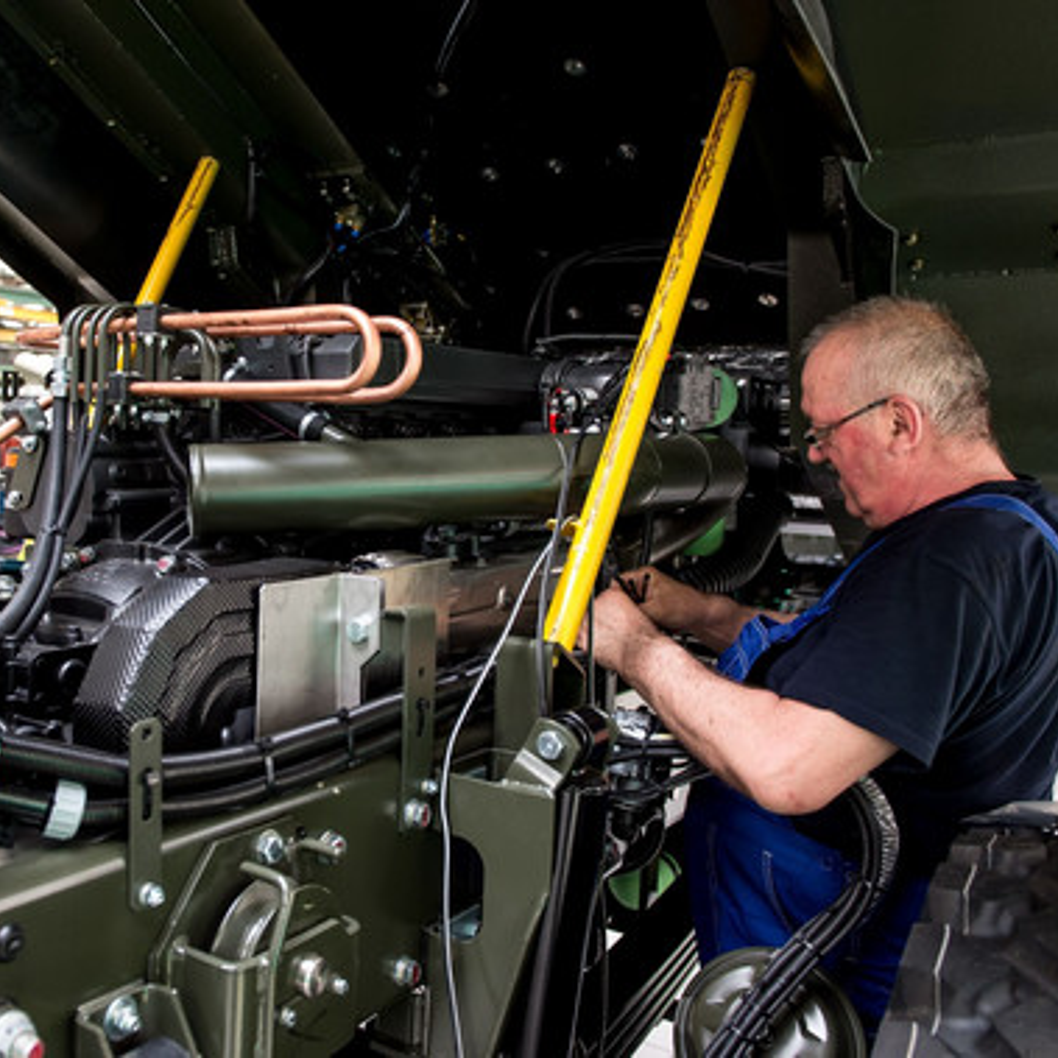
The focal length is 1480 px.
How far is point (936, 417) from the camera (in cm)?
232.4
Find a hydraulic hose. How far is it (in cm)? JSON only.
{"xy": [51, 506], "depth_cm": 195.3}
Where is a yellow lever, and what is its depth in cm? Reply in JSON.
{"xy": [646, 372], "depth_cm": 234.7}
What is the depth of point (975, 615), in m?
2.064
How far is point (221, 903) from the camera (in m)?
1.698
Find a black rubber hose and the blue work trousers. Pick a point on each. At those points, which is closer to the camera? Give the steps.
Black rubber hose: at (219, 757), depth ~ 169.7 cm
Blue work trousers: at (785, 894), depth ~ 240.4 cm
Compare the depths: 169.7 < 240.4
Closer to the camera: black rubber hose
